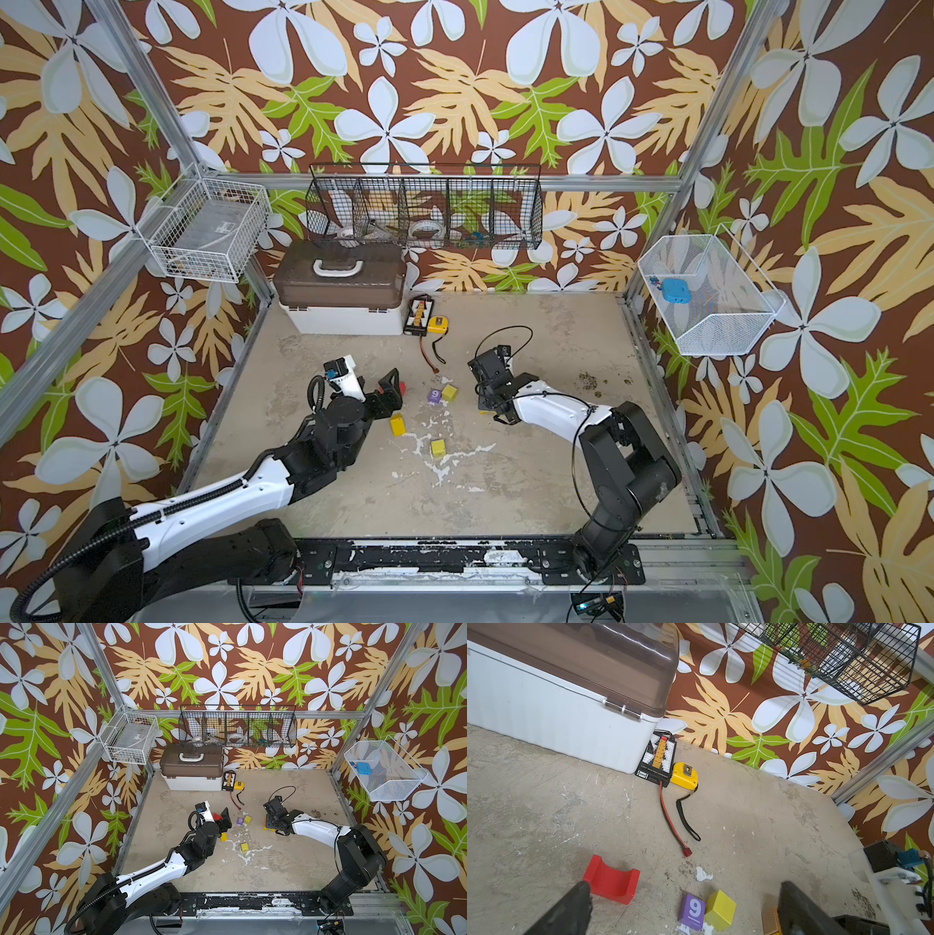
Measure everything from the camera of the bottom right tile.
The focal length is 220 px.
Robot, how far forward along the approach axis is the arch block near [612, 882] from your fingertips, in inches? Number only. 4.6
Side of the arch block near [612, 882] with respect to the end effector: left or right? left
